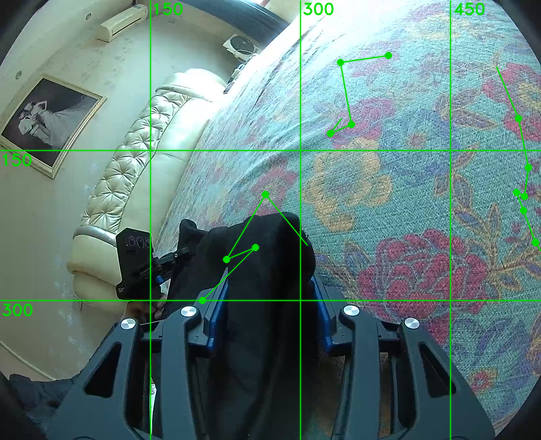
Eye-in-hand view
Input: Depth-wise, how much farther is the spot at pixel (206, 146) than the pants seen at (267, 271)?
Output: 78.0 centimetres.
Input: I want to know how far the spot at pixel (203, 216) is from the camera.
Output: 45.0 centimetres.
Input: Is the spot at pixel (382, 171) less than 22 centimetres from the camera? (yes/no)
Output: Yes.
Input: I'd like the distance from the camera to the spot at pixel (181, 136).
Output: 126.6 centimetres.
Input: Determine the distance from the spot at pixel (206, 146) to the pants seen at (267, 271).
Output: 91.2 centimetres.
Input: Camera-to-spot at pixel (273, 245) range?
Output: 11.1 centimetres.
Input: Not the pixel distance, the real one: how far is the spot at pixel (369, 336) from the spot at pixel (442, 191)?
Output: 8.8 centimetres.
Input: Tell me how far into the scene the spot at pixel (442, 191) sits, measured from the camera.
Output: 8.7 centimetres.
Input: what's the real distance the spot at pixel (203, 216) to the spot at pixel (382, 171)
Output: 39.7 centimetres.
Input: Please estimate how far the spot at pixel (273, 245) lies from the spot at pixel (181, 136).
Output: 144.2 centimetres.
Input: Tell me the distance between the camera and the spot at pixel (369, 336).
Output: 6.1 centimetres.
